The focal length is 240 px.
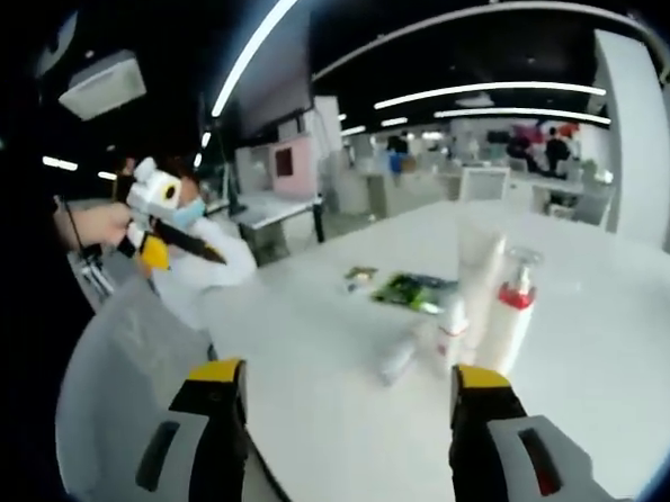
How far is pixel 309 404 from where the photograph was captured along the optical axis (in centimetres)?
25.0

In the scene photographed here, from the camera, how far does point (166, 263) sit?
8.23 inches

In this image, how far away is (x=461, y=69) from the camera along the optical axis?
2.788 m

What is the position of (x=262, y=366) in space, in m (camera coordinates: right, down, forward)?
(-0.112, 0.174, 0.322)

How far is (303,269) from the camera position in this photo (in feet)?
2.072

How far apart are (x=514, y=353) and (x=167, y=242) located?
503mm

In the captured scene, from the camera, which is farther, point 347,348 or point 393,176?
point 393,176

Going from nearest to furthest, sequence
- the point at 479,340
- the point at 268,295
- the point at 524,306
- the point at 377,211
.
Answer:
the point at 524,306
the point at 479,340
the point at 268,295
the point at 377,211

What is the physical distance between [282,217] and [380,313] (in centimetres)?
47.7

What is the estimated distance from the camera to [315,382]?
0.284m

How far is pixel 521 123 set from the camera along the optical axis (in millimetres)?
2944

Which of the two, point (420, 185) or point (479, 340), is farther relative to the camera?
point (420, 185)

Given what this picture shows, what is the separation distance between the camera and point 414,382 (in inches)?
9.99

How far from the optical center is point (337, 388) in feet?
0.879

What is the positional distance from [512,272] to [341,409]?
0.240m

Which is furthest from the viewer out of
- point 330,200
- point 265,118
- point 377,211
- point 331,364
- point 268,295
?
point 330,200

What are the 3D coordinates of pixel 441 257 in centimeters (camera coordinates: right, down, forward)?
(26.9, 1.5, 56.1)

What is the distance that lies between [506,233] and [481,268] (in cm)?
58.5

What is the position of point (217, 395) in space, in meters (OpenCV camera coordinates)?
(-0.047, 0.056, 0.073)

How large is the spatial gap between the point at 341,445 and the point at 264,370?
0.168 m

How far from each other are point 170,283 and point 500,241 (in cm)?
77.2

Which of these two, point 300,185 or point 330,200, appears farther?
point 330,200

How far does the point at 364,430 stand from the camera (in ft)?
0.673
